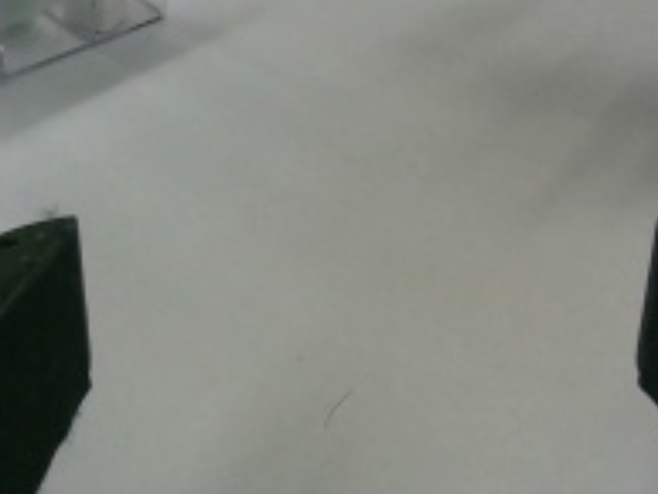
Looking through the camera, the surface at [635, 93] is about 34.8cm away.
The estimated depth of the surface at [322, 52] from the camera is 32.0cm.
Seen from the camera, the surface at [444, 485] lies at a depth of 18.6cm.
The scene depth at the surface at [25, 185] is 22.9cm.
Relative to the camera, the surface at [577, 137] sits at a depth of 31.0cm.
